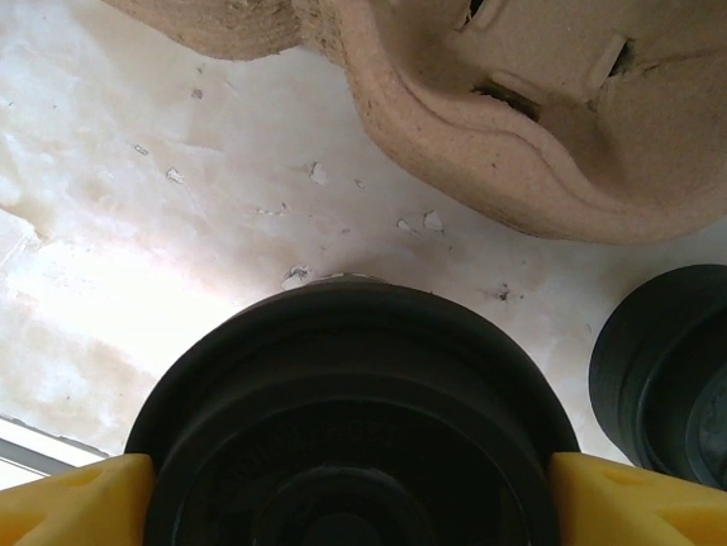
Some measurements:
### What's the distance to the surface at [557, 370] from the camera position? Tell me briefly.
Estimated at 20.5 cm.

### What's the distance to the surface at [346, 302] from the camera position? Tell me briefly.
Estimated at 8.7 cm.

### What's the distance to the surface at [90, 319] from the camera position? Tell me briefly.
Estimated at 19.6 cm.

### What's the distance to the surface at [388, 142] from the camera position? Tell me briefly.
Estimated at 11.0 cm.

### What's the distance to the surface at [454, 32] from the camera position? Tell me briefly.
Estimated at 13.9 cm.

